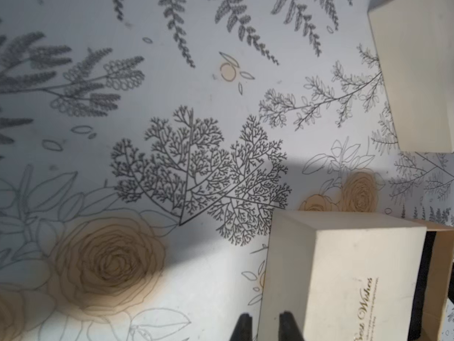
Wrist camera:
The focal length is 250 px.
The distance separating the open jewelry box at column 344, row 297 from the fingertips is five centimetres.
